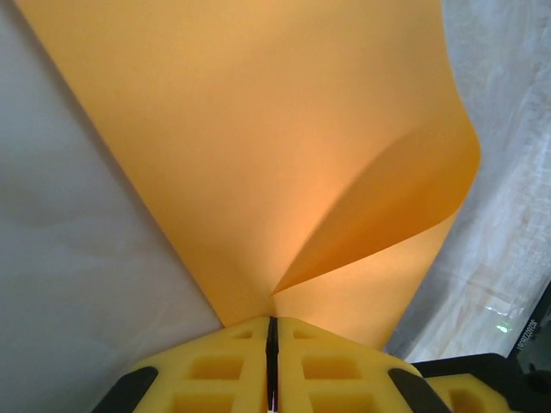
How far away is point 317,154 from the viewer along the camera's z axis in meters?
0.091

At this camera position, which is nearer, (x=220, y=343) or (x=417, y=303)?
(x=220, y=343)

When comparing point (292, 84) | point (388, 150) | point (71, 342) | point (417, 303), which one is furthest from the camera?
point (417, 303)

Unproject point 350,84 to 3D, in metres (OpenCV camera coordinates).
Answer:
(0.022, -0.035, 0.093)

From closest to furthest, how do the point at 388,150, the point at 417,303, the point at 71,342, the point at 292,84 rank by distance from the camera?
the point at 71,342, the point at 292,84, the point at 388,150, the point at 417,303

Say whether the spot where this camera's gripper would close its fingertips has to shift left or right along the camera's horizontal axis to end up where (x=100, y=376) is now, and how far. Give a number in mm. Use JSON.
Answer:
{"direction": "left", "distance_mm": 34}

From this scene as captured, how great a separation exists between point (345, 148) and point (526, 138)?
0.172 m

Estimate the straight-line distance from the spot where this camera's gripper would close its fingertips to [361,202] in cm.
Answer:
4.7

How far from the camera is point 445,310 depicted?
185mm

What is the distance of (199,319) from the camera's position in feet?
0.258

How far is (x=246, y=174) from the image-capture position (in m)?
0.079

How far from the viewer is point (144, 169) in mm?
62

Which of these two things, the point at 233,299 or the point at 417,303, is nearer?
the point at 233,299

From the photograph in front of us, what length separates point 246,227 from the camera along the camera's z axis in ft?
0.268

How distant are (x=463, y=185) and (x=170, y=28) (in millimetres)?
127

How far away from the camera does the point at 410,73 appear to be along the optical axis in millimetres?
107

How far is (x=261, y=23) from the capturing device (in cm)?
7.3

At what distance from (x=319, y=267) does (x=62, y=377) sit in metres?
0.066

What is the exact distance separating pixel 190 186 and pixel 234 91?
0.022m

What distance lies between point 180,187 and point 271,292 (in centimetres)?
4.0

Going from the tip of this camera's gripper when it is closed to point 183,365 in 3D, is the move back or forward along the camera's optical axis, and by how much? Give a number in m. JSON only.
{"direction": "back", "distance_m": 0.029}

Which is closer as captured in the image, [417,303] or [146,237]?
[146,237]

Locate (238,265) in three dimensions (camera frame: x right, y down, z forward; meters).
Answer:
(-0.008, 0.014, 0.082)

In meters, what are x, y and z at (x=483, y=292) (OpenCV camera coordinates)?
(0.143, 0.055, 0.225)

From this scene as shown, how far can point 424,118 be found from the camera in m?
0.115

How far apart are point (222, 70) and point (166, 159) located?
2.2 centimetres

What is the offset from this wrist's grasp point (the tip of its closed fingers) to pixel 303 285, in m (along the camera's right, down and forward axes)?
(0.009, -0.013, 0.002)
